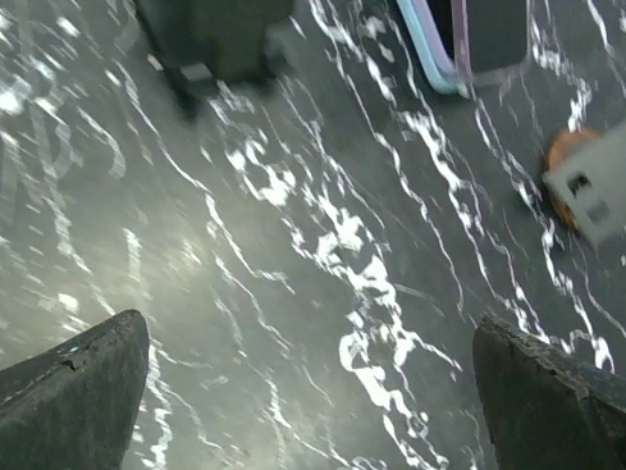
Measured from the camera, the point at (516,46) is 40.0 cm away.
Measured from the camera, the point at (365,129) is 38.1 cm away.
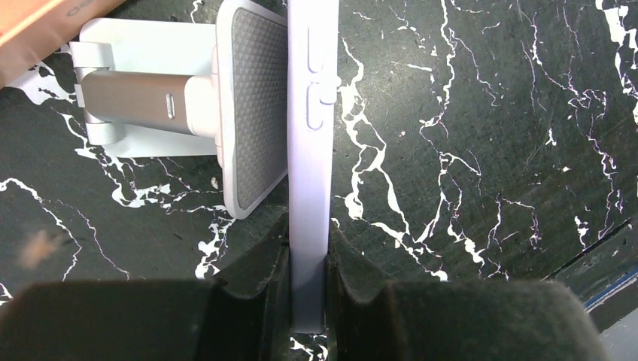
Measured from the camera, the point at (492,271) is 27.8 cm away.
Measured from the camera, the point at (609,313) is 34.4 cm away.
